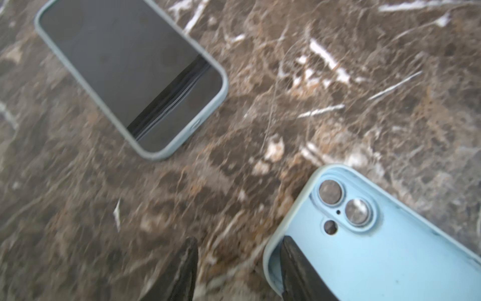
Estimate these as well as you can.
Scanning this image left to right, as in English, would you reach the blue-edged phone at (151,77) after or before the centre? -> before
Looking at this photo directly, which side of the picture is the blue-edged phone on, left or right? -> left
